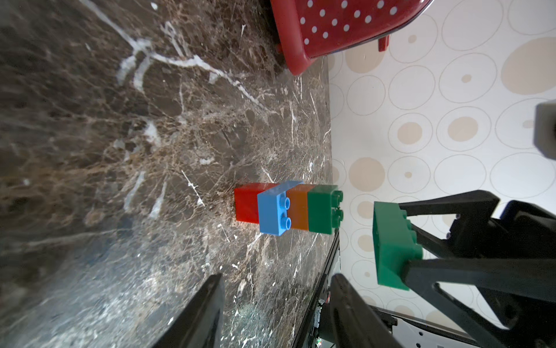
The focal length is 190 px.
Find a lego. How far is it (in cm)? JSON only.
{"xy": [394, 237], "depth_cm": 13.0}
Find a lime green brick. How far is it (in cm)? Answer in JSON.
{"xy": [325, 197], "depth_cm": 15.3}
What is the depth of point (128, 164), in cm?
11.3
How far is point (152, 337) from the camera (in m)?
0.125
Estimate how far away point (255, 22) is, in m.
0.229
